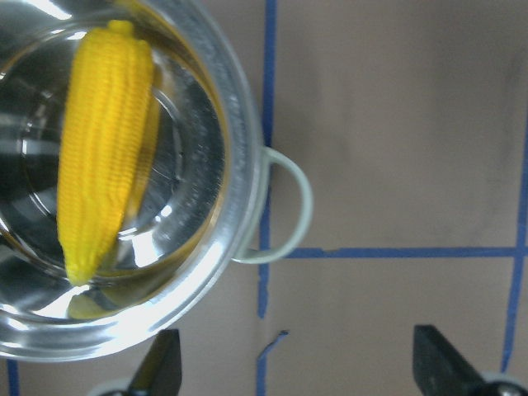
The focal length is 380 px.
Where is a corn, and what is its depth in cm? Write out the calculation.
Location: (110, 117)
Edge pixels: (92, 275), (123, 20)
Span in the image = √((123 − 92)² + (275 − 20)²) = 257 px
Physical span ≈ 17.6 cm
Distance = focal length × physical span ÷ span in the image = 380 × 17.6 ÷ 257 = 26.0 cm
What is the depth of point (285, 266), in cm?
36.0
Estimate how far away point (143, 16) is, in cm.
23.0
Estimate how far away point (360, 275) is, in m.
0.363
